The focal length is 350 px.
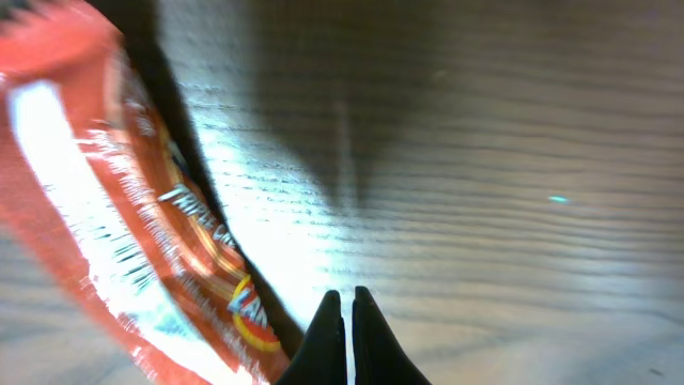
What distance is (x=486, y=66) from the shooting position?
97 millimetres

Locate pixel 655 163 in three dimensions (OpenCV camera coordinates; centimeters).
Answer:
(10.9, -1.0, 11.8)

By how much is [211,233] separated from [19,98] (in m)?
0.055

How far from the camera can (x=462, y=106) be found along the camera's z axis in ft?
0.333

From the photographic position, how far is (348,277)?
0.426ft

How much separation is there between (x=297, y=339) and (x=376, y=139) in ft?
0.299

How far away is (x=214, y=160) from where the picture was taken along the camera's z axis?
10.3 cm

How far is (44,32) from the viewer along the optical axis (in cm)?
7.8

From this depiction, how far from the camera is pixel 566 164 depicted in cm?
11.5

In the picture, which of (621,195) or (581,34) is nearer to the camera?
(581,34)

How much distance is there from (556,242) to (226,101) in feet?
0.418

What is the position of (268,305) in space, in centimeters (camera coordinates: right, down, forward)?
(-2.7, 4.4, 13.3)

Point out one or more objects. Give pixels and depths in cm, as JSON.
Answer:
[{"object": "orange snack wrapper", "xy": [107, 214], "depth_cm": 8.6}]

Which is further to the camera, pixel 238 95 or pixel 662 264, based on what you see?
pixel 662 264

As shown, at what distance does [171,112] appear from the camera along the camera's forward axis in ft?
0.313

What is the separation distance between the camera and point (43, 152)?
3.16 inches

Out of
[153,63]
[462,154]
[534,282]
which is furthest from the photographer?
[534,282]
